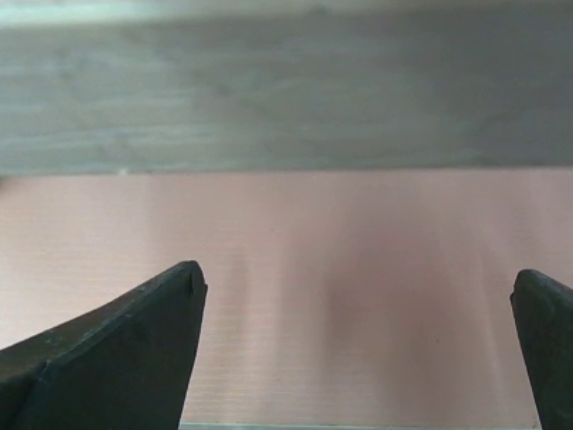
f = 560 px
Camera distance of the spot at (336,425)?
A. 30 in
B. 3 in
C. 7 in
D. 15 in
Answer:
C.
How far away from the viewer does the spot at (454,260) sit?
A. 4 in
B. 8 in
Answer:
B.
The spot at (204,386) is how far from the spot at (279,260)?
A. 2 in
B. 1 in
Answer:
A.
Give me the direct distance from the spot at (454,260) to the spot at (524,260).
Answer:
1 in
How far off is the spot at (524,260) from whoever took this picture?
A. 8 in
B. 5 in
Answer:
A.
